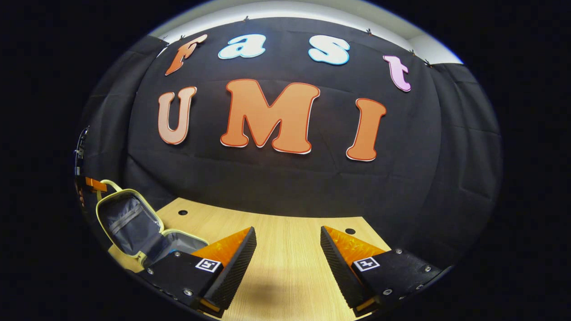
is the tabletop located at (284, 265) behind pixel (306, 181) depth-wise No.
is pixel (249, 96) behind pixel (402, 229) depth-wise No.
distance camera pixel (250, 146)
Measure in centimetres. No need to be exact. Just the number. 56
